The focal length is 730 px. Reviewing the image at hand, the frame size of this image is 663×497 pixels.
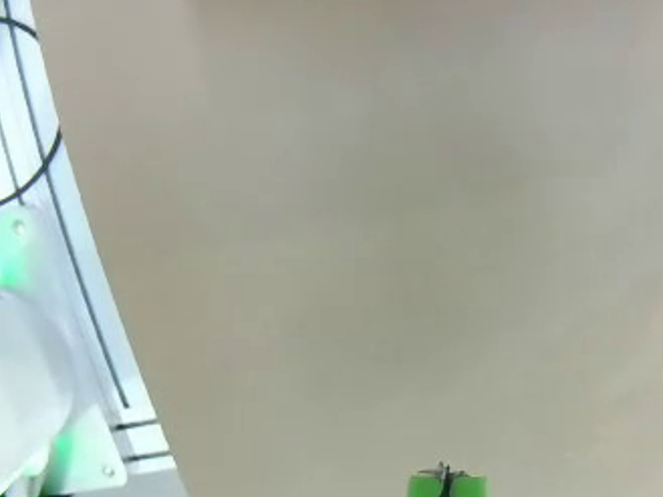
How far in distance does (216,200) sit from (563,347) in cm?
19.4

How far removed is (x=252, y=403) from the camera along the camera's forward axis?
1.277ft

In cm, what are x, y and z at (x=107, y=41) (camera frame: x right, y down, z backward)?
(-11.4, -10.6, -35.0)

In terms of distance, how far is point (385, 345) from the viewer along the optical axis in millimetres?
374

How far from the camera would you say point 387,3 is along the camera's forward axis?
33.2 centimetres

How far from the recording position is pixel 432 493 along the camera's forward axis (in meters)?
0.13

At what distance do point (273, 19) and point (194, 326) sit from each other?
163 millimetres

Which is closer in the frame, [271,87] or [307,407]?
[271,87]

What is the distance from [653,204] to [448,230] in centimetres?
10.5

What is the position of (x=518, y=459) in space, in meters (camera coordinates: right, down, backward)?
(0.103, 0.117, -0.382)

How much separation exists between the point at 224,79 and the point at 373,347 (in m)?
0.15

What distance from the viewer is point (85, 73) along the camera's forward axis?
0.35 m

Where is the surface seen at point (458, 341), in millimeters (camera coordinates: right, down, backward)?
(65, 47, -369)

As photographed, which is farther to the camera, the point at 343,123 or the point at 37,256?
the point at 37,256

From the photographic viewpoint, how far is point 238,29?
34.2 centimetres

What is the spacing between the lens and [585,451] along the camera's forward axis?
0.38 m

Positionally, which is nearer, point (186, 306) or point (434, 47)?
point (434, 47)

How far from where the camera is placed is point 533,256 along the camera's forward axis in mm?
354

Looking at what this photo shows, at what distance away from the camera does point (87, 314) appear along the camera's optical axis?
21.60 inches

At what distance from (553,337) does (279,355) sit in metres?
0.14

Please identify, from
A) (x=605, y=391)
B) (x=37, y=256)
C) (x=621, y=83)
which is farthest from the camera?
(x=37, y=256)

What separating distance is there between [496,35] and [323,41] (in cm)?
8.2

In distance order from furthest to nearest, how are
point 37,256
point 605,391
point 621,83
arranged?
point 37,256 → point 605,391 → point 621,83
